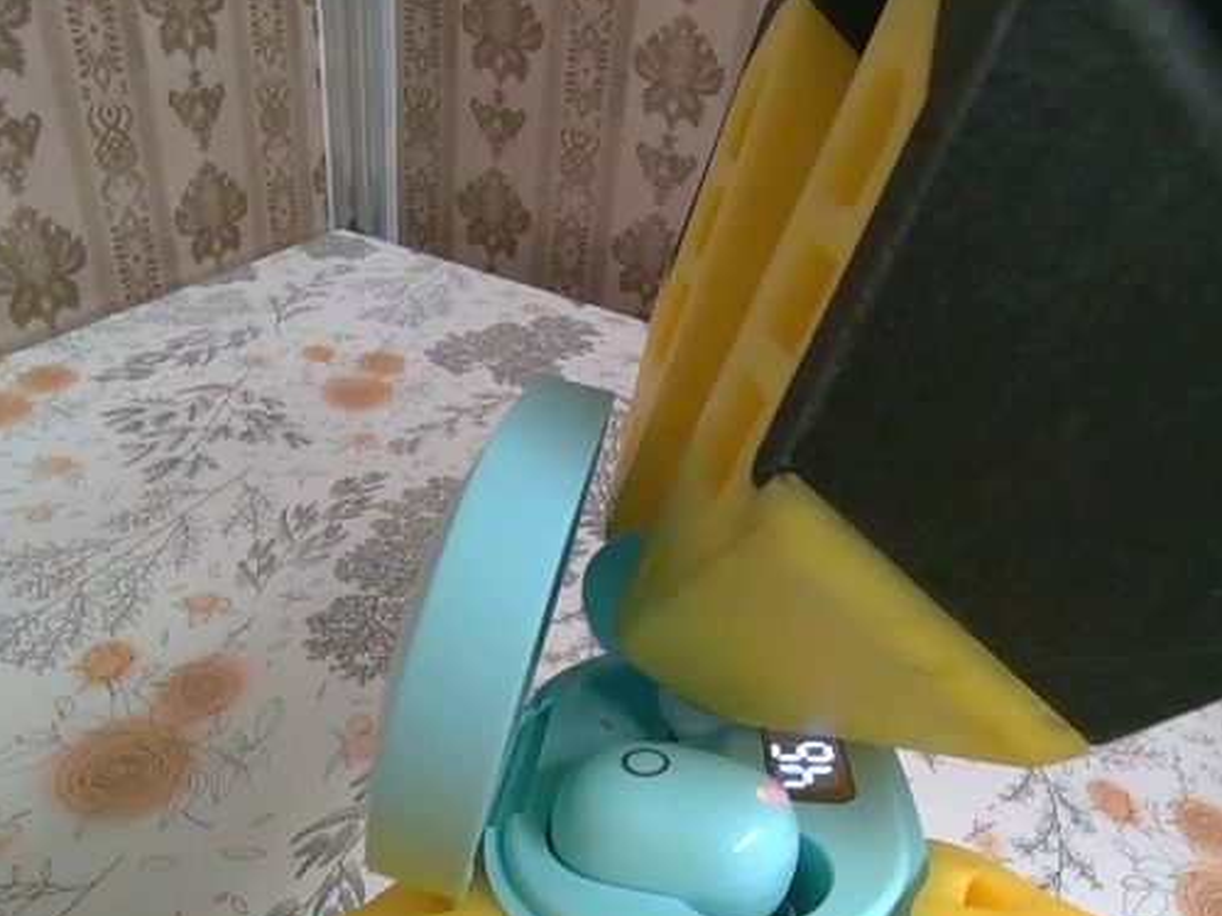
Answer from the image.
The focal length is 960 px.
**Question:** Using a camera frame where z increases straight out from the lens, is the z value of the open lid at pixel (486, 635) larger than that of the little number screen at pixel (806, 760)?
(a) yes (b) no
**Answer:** (b) no

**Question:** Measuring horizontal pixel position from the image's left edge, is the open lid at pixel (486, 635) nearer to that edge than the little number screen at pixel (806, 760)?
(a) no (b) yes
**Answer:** (b) yes

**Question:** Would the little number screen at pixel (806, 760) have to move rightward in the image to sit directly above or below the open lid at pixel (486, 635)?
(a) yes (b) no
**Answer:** (b) no

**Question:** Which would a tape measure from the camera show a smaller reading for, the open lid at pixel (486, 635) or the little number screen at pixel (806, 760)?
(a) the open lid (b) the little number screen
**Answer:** (a) the open lid

